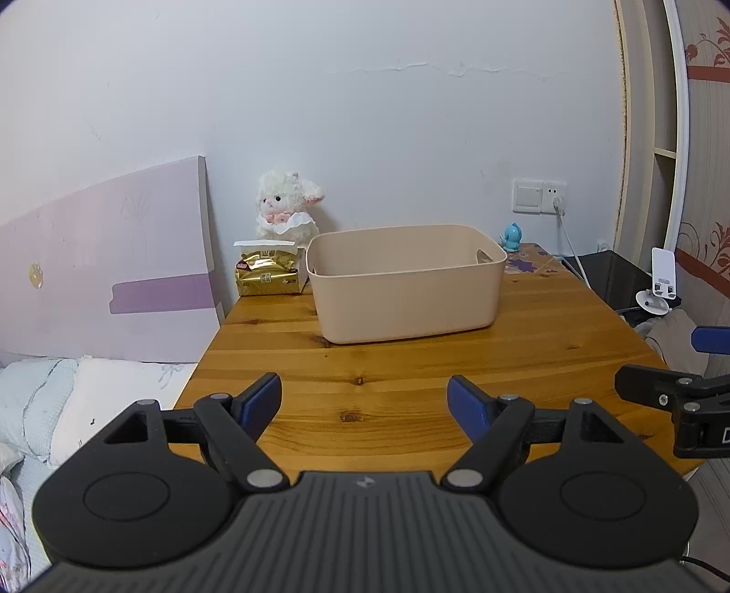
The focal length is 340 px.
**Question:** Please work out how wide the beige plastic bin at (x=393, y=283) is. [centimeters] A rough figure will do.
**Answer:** about 27 cm

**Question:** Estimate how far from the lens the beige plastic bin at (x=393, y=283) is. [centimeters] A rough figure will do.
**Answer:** about 45 cm

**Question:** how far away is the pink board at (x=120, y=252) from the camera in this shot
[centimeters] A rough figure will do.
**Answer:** about 77 cm

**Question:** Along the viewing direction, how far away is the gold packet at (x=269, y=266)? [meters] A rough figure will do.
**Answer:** about 0.67 m

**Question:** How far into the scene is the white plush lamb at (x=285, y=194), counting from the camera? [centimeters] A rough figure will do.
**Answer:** about 71 cm

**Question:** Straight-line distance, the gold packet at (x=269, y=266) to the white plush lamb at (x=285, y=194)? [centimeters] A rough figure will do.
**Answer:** about 17 cm

